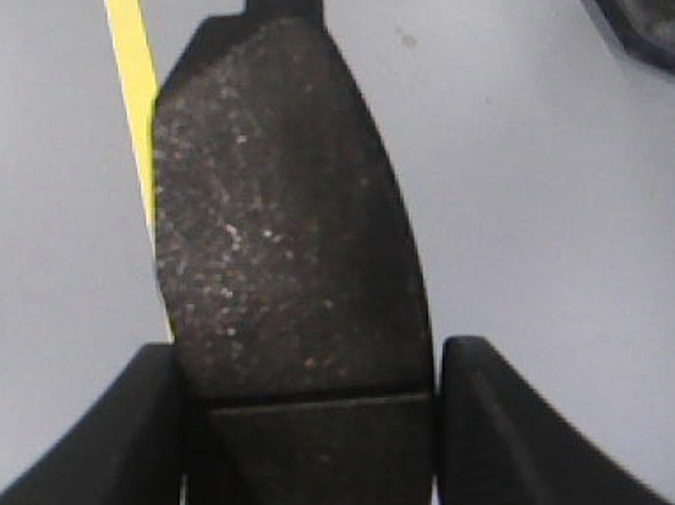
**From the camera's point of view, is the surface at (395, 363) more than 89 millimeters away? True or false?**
True

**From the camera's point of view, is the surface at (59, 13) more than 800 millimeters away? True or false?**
True

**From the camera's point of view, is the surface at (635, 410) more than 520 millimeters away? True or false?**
True

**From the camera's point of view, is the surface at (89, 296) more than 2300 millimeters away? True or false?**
False

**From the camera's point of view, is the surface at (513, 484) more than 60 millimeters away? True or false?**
True

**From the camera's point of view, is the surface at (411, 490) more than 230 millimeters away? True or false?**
False

